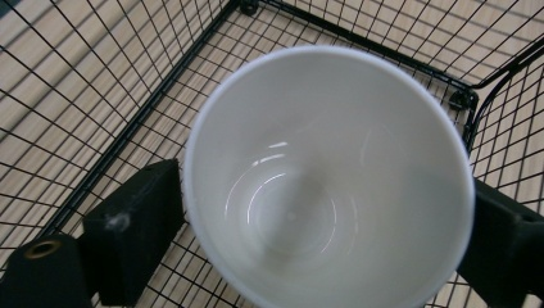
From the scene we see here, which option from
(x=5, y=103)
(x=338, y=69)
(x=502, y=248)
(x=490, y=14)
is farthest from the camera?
(x=490, y=14)

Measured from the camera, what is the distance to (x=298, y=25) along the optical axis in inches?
8.95

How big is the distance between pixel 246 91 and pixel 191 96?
0.416 ft

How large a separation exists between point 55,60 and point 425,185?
253 millimetres

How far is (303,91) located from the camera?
0.324 ft

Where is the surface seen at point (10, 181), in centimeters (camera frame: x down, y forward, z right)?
(1.7, 17.4, -16.4)

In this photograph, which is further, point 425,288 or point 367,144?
point 367,144

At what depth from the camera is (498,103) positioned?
211 millimetres

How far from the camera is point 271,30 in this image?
225 mm

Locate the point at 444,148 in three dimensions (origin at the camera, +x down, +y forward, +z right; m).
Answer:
(-0.002, 0.077, 0.048)

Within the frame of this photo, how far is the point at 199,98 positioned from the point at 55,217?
0.377 feet

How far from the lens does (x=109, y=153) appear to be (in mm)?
181

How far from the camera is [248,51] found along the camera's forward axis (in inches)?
8.54

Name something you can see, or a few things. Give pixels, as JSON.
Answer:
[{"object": "white cup", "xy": [326, 173]}]

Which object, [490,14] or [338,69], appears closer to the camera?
[338,69]

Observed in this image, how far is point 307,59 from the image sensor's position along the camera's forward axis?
85mm

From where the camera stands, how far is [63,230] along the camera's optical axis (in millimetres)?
165

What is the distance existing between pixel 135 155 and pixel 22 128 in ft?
0.262
